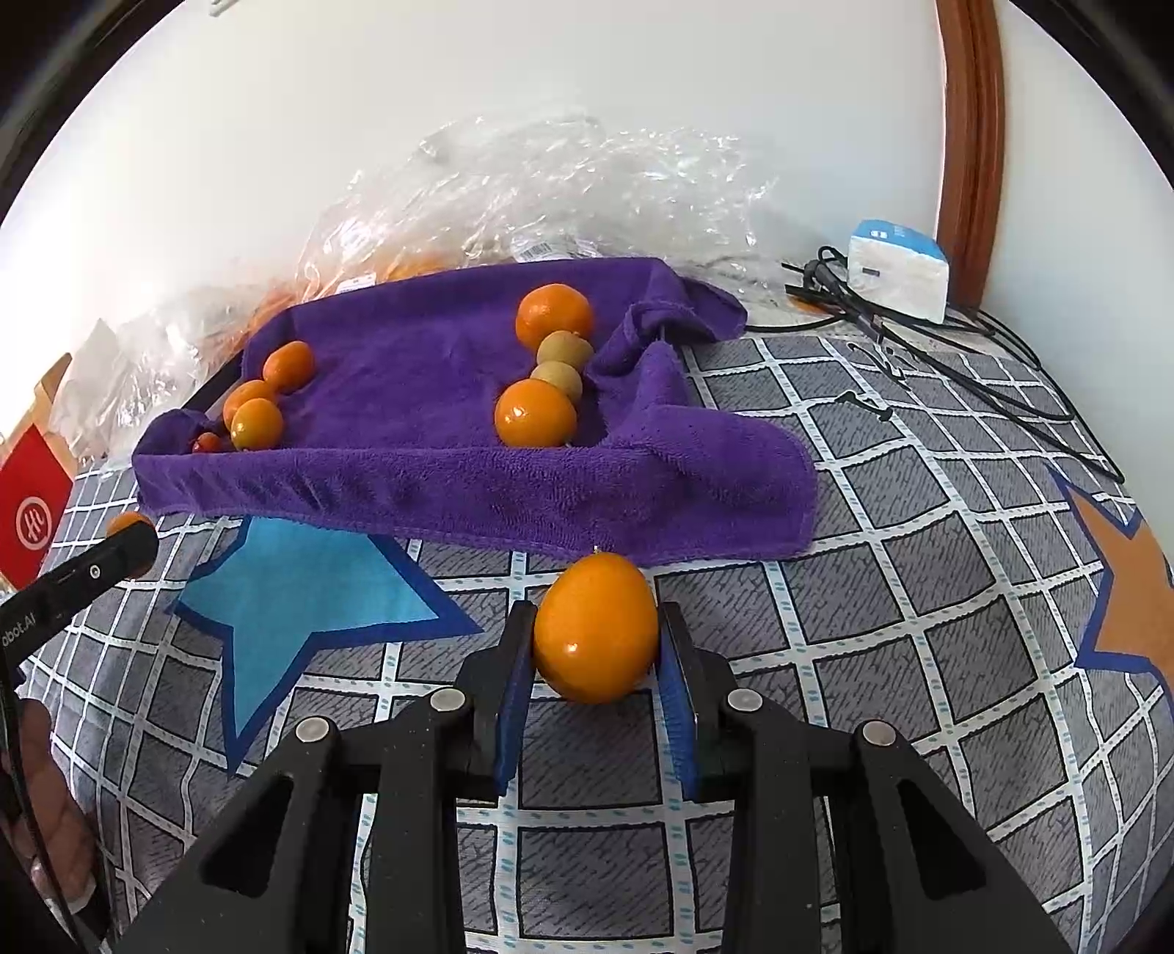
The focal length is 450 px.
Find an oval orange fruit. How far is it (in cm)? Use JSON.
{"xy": [532, 415], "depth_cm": 16.9}
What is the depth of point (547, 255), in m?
0.301
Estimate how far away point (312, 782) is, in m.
0.050
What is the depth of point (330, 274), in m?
0.341
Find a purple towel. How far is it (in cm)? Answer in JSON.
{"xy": [405, 359], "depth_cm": 26.3}
